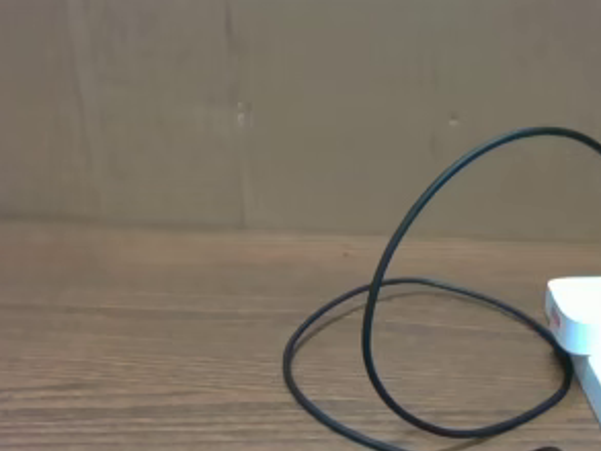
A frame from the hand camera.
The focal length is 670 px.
**Work out how far the brown cardboard wall at 370,39 is from the camera's viewpoint. Answer in a sentence. Answer none if you can't see it.**
The z-distance from the camera to the brown cardboard wall at 370,39 is 564 mm.

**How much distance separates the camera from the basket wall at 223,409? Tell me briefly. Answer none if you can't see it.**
none

